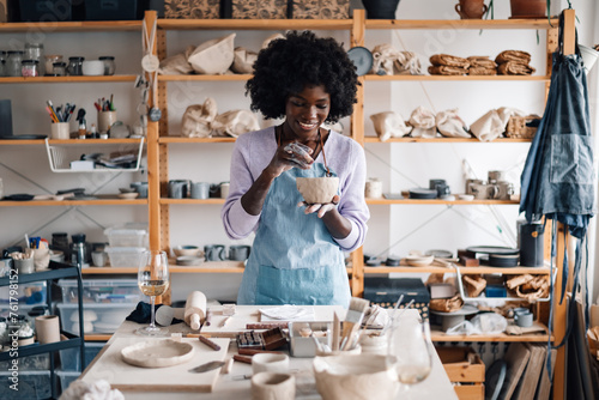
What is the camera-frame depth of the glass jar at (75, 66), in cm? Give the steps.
Opposite edges: (75, 56), (75, 75)
Actual size parallel to the image plane ≈ 10.5 cm
Size in the image = 75 − 56 = 19 px
Focal length ≈ 650 px
Distance = focal length × actual size / size in the image = 650 × 10.5 / 19 = 359.2 cm
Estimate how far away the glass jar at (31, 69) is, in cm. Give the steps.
Opposite edges: (29, 59), (29, 77)
Actual size parallel to the image plane ≈ 9.3 cm
Size in the image = 77 − 59 = 18 px
Distance = focal length × actual size / size in the image = 650 × 9.3 / 18 = 335.8 cm
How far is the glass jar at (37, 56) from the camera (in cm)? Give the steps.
Opposite edges: (37, 43), (38, 75)
Actual size parallel to the image plane ≈ 17.7 cm
Size in the image = √((38 − 37)² + (75 − 43)²) = 32 px
Distance = focal length × actual size / size in the image = 650 × 17.7 / 32 = 359.5 cm
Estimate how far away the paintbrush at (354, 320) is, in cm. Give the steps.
Opposite edges: (361, 298), (343, 350)
Actual size parallel to the image plane ≈ 11.3 cm
Size in the image = √((361 − 343)² + (350 − 298)²) = 55 px
Distance = focal length × actual size / size in the image = 650 × 11.3 / 55 = 133.5 cm
